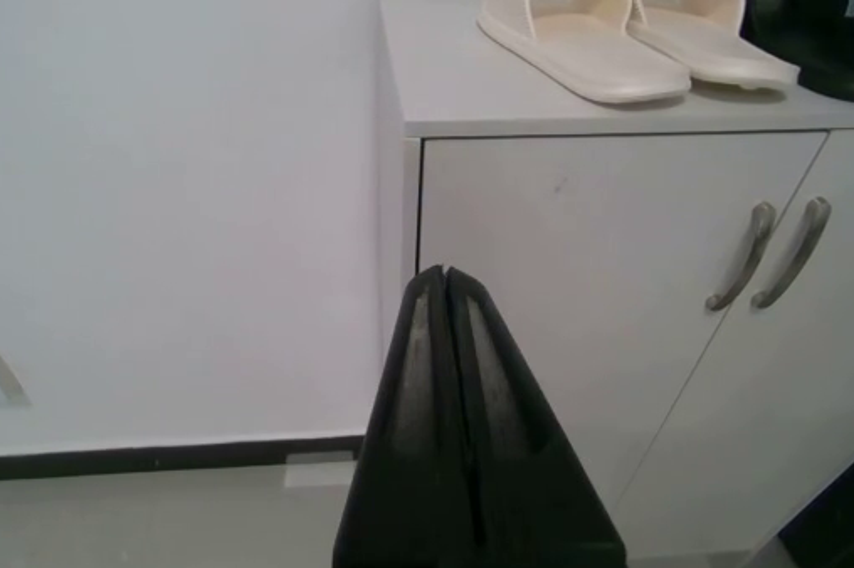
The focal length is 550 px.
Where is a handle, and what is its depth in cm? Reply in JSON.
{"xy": [817, 210], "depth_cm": 38.1}
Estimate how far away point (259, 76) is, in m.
0.584
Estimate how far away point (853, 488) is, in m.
0.832
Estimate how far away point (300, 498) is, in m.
0.994
